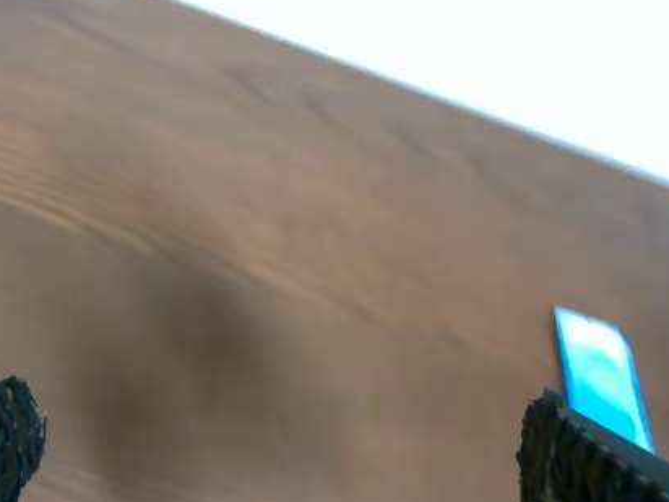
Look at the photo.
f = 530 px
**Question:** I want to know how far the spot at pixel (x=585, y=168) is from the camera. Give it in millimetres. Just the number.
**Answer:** 698

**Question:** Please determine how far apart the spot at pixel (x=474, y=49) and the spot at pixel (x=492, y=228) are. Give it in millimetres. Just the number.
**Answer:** 218

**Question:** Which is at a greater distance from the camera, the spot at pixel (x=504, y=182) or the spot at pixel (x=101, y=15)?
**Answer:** spot at pixel (x=504, y=182)

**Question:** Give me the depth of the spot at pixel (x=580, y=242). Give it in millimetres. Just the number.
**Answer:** 606

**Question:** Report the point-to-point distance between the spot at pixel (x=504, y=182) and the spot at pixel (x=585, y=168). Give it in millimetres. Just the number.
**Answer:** 152

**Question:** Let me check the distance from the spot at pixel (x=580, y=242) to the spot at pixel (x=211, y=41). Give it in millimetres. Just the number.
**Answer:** 461

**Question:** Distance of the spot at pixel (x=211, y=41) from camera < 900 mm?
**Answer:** Yes.

